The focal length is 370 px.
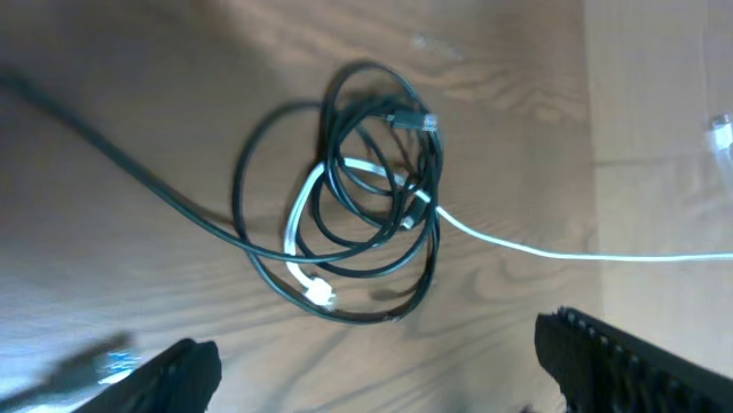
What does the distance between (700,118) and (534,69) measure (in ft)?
0.853

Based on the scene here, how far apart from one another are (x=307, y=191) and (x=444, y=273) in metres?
0.188

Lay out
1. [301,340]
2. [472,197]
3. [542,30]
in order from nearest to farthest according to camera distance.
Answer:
1. [301,340]
2. [472,197]
3. [542,30]

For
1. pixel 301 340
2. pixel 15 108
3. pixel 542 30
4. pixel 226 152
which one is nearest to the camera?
pixel 15 108

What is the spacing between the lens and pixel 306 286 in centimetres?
25.1

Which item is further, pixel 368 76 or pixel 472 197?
pixel 472 197

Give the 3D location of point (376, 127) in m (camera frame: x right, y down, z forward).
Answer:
(0.004, -0.064, 0.291)

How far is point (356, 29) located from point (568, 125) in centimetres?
46.3

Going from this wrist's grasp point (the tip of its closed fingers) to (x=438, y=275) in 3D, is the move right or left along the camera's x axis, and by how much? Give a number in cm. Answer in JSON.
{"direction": "right", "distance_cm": 6.6}

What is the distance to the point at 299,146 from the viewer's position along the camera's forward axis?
0.791 ft

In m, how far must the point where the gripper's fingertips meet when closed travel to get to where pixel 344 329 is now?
0.193

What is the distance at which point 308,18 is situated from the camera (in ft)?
0.790

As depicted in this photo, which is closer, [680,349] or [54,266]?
[54,266]

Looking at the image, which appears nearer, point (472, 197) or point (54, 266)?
point (54, 266)

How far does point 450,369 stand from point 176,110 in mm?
350

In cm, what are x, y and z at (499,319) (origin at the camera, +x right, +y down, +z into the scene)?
(16.2, 13.7, 46.7)

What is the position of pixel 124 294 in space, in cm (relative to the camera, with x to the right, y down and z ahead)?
(-11.8, 4.0, 17.5)

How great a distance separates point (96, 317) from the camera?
6.62 inches

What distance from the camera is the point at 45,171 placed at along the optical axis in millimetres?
153

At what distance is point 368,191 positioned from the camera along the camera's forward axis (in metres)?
0.280

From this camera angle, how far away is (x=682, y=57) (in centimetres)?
53.8

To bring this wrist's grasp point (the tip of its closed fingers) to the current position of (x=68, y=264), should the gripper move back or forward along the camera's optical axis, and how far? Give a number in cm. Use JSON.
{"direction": "forward", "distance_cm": 6.4}

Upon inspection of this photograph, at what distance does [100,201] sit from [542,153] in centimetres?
52.5

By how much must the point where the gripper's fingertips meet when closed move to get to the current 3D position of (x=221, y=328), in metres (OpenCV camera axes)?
(-0.084, 0.034, 0.116)

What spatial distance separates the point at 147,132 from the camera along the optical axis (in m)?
0.178

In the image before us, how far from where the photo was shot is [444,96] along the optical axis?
0.355m

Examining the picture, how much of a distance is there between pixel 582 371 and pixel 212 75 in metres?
0.207
